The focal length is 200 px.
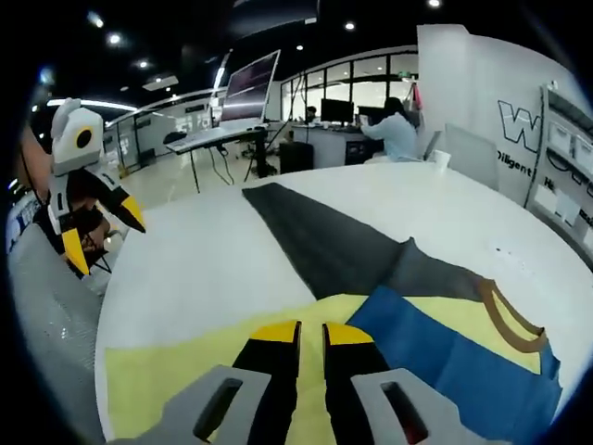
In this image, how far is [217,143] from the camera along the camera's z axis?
0.43 meters

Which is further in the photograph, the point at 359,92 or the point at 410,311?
the point at 359,92

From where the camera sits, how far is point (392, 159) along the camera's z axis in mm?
1683

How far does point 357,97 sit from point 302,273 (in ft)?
14.36

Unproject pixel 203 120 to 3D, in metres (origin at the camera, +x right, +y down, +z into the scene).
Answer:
(-3.226, -3.471, 4.666)

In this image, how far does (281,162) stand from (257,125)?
2309 millimetres

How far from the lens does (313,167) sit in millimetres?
2458

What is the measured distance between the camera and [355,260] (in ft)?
0.71

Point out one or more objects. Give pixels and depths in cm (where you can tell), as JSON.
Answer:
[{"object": "blue panel", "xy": [454, 357], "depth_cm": 10.5}, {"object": "monitor", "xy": [250, 88], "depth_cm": 47.1}, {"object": "brown collar", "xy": [507, 320]}]

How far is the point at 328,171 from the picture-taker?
0.52 metres

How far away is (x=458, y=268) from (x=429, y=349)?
0.422ft

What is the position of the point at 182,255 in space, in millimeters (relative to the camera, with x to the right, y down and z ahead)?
(-166, 30, 221)

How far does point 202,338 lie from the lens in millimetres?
131

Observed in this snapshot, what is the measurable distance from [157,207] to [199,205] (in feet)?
0.44

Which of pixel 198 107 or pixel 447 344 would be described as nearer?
pixel 447 344

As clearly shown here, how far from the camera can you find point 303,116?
15.708ft

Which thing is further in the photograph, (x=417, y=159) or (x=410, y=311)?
(x=417, y=159)

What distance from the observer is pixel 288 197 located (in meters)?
0.36
